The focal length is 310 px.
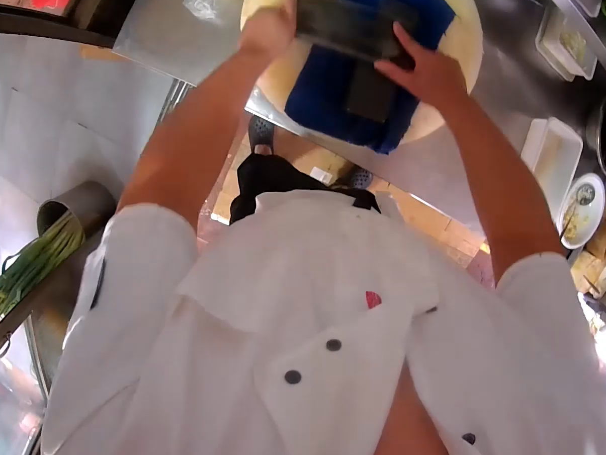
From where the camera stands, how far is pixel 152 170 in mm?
277

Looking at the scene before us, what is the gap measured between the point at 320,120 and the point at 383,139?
12.1cm

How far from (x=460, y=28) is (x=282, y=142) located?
38.65 inches

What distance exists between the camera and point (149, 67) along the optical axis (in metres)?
0.535

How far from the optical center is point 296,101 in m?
0.544

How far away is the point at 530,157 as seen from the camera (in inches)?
22.40

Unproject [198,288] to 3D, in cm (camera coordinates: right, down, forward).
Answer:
(-7.9, 4.6, 22.0)

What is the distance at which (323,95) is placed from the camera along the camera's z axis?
524 mm

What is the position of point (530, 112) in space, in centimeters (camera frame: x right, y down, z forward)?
(65.1, -32.8, 66.5)

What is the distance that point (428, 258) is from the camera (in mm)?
345

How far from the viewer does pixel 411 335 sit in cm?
22.3

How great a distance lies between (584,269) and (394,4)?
1.007 m

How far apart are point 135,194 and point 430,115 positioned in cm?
50.8

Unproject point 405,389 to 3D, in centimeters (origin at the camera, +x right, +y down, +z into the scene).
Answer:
(6.7, 11.2, 18.2)

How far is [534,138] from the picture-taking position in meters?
0.556

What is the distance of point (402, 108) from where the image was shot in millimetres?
507
